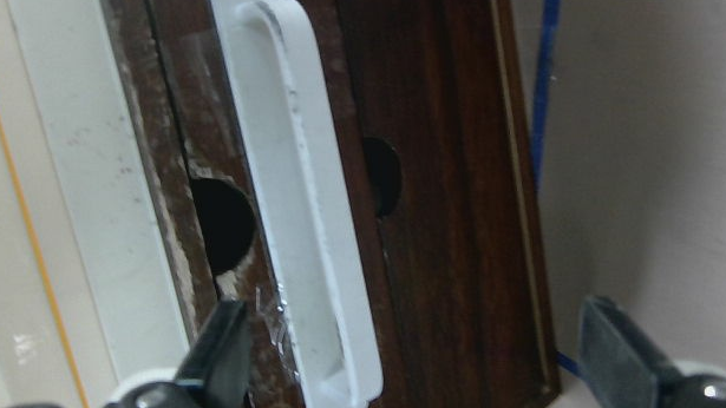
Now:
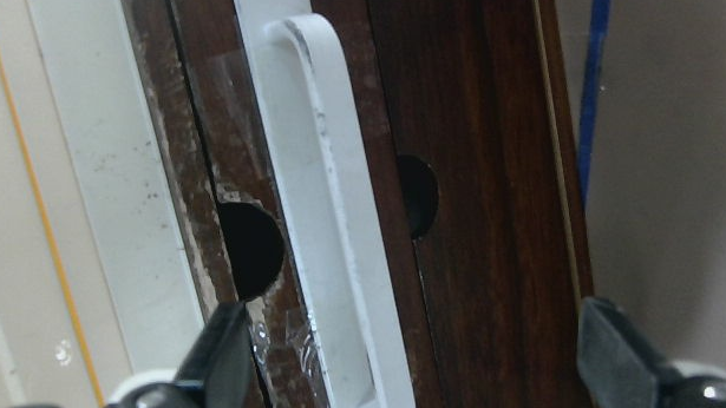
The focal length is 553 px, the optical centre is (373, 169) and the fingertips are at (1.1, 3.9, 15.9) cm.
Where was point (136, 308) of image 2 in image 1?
[109, 280]
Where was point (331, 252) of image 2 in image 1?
[301, 228]
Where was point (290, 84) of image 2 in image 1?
[261, 64]
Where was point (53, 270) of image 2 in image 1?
[27, 242]
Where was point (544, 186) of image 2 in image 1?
[500, 170]
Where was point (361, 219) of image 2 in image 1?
[331, 193]
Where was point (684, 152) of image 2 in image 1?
[627, 138]
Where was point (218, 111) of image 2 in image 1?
[191, 89]
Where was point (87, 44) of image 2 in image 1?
[61, 18]
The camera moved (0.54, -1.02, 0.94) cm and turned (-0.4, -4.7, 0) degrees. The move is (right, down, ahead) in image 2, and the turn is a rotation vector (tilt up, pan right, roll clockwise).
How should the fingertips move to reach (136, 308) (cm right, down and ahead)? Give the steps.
Match in image 1: (109, 280)
Lens distortion: small
With the camera's turn undone = (109, 280) rotated by (0.4, 4.7, 0) degrees = (163, 272)
Parallax in y = 272 - 308 = -36 px
Pixels from centre = 272 - 169 = 103 px
Depth = (focal length × move down - pixels from centre × move ahead) / parallax = (553 × (-1.02) - 103 × 0.94) / (-36) = (-564.06 - 96.82) / (-36) = -660.88 / (-36) = 18.4 cm
Right of the camera = (x - centre x) × depth / focal length = (136 - 373) × 18.4 / 553 = -7.9 cm
Down from the camera = (y - centre y) × depth / focal length = (308 - 169) × 18.4 / 553 = 4.6 cm
Offset = (right, down, depth) - fingertips = (-7.9, 4.6, 18.4) - (1.1, 3.9, 15.9) = (-9.0, 0.7, 2.5) cm
Is that point where the fingertips would close? no
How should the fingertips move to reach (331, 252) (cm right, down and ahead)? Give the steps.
Match in image 1: (301, 228)
Lens distortion: small
With the camera's turn undone = (301, 228) rotated by (0.4, 4.7, 0) degrees = (347, 224)
Parallax in y = 224 - 252 = -28 px
Pixels from centre = 224 - 169 = 55 px
Depth = (focal length × move down - pixels from centre × move ahead) / parallax = (553 × (-1.02) - 55 × 0.94) / (-28) = (-564.06 - 51.7) / (-28) = -615.76 / (-28) = 22.0 cm
Right of the camera = (x - centre x) × depth / focal length = (331 - 373) × 22.0 / 553 = -1.7 cm
Down from the camera = (y - centre y) × depth / focal length = (252 - 169) × 22.0 / 553 = 3.3 cm
Offset = (right, down, depth) - fingertips = (-1.7, 3.3, 22.0) - (1.1, 3.9, 15.9) = (-2.8, -0.6, 6.1) cm
Is that point where the fingertips would close? no
